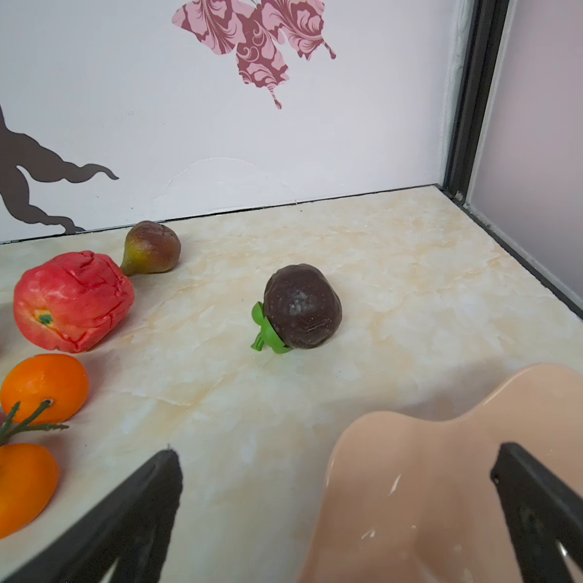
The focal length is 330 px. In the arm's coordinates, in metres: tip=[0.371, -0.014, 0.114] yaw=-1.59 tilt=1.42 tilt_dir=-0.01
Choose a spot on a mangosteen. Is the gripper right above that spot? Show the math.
Mangosteen: at (302, 312)
Where the gripper would land: (344, 581)
Gap right in the image ≈ -0.023 m
Gap up in the image ≈ 0.124 m
Image right, in the arm's axes = (cos(yaw), sin(yaw)) = (cos(-1.59), sin(-1.59)) = (-0.019, -1.000)
Image up, in the arm's axes = (-sin(yaw), cos(yaw)) = (1.000, -0.019)
Move = gap right × image right + gap up × image up = -0.023 × (-0.019, -1.000) + 0.124 × (1.000, -0.019) = (0.124, 0.021) m
Target = tip + move = (0.371, -0.014) + (0.124, 0.021) = (0.495, 0.007) m
Distance to move = √(0.124² + 0.021²) = 0.126 m
Lined up (within 0.02 m)? 0.126 ≥ 0.02, so no
